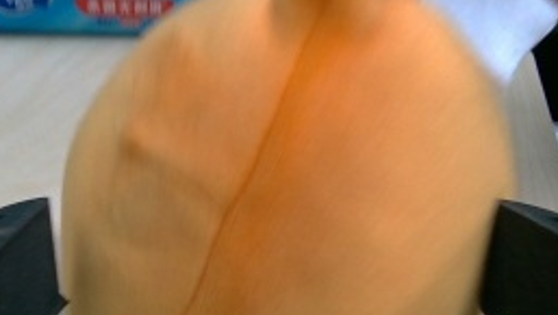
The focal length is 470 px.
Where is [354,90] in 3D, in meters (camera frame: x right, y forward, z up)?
(0.012, 0.076, 0.010)

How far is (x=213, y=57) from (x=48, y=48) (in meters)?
0.251

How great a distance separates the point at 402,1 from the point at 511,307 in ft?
0.188

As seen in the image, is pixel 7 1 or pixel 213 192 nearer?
pixel 213 192

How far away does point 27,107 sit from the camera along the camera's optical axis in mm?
235

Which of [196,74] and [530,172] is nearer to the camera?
[196,74]

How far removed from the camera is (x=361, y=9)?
3.02 inches

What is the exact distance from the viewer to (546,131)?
31.4cm

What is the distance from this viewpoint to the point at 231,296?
71 mm

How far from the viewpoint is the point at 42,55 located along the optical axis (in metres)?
0.276

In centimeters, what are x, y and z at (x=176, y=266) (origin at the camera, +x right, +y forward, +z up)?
(-1.6, 7.2, -1.7)

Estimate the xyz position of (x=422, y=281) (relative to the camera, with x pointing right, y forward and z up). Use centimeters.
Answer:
(2.3, 8.0, -2.1)

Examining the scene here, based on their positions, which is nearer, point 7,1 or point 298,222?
point 298,222

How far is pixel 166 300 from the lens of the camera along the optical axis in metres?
0.072

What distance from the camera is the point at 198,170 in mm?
73

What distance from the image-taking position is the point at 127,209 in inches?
2.97

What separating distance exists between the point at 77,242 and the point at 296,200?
0.040 m

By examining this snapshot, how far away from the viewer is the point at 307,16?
7.7cm

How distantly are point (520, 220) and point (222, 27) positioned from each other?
0.062m
